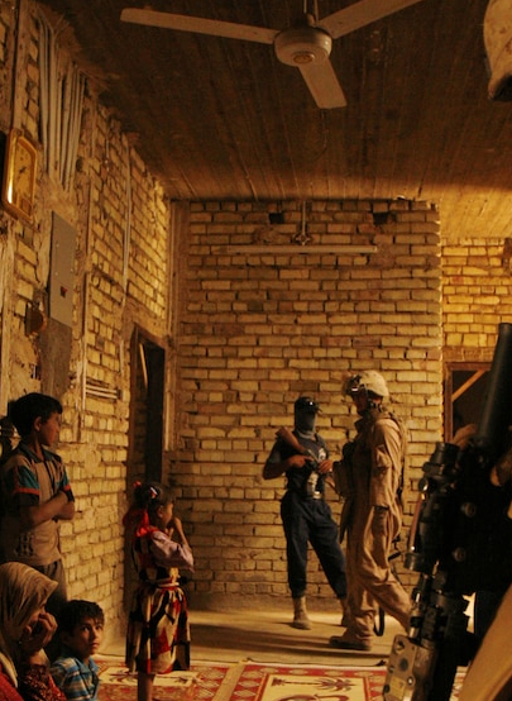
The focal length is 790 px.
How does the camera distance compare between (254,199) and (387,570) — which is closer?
(387,570)

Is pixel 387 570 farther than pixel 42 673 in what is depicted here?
Yes

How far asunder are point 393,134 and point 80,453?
3.41 m

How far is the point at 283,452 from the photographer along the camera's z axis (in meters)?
6.59

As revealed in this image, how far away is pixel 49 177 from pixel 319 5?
1.83 meters

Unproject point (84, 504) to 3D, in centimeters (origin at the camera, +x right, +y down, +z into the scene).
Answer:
(-118, 105, 536)

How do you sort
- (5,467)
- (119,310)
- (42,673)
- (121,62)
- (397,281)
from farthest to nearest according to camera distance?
(397,281), (119,310), (121,62), (5,467), (42,673)

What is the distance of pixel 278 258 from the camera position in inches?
308

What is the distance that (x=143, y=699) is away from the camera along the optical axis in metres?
3.67

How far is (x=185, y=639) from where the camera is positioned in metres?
3.81

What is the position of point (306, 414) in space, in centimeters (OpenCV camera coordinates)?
(43, 54, 666)

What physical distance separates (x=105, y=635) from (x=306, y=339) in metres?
3.39

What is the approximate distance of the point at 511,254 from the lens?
31.0 feet

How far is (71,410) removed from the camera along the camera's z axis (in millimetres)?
5127

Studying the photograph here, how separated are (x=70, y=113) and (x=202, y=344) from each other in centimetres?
301

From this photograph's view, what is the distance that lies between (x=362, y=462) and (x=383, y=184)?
2917 mm

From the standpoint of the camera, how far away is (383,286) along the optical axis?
7.68 meters

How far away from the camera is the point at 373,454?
5532mm

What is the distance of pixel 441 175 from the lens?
23.5 ft

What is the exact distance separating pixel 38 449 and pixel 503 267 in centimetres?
690

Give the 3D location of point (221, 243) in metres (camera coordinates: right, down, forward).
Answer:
(-0.34, -1.04, 7.90)

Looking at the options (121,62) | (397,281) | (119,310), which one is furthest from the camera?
(397,281)

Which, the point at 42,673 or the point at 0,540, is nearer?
the point at 42,673
